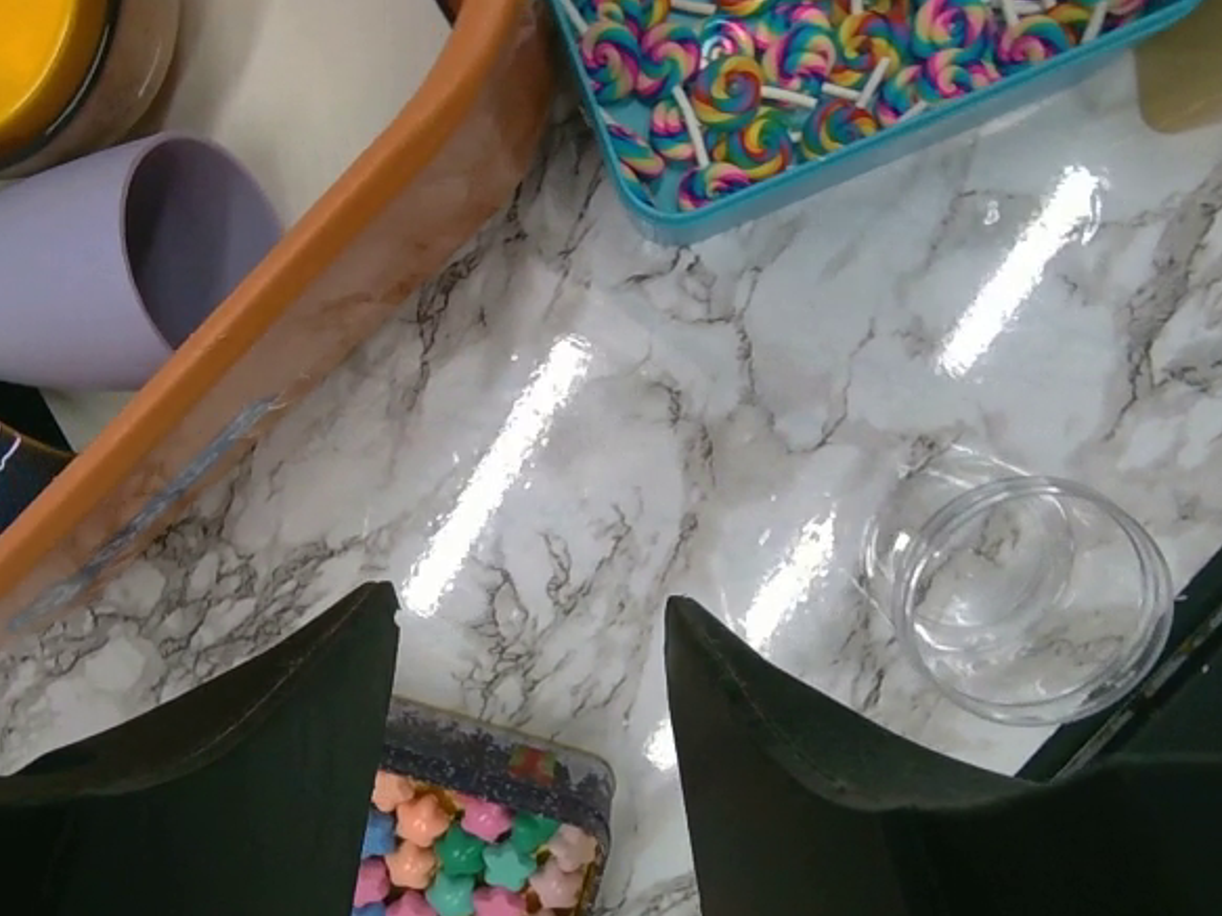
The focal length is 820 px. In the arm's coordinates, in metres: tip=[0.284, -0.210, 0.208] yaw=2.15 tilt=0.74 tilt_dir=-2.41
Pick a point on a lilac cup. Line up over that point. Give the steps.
Lilac cup: pixel (66, 281)
Where the gripper would land: (607, 488)
Offset right in the image ≈ -0.147 m
Offset up in the image ≈ 0.071 m
Image right, in the arm's axes = (cos(yaw), sin(yaw)) = (cos(2.15), sin(2.15)) = (-0.547, 0.837)
Image up, in the arm's axes = (-sin(yaw), cos(yaw)) = (-0.837, -0.547)
Move = offset right × image right + offset up × image up = -0.147 × (-0.547, 0.837) + 0.071 × (-0.837, -0.547) = (0.021, -0.162) m
Goal = tip + move = (0.284, -0.210) + (0.021, -0.162) = (0.305, -0.372) m
Length of the move = √(0.021² + (-0.162)²) = 0.163 m
Lined up before moving (within 0.02 m)? 0.163 ≥ 0.02, so no
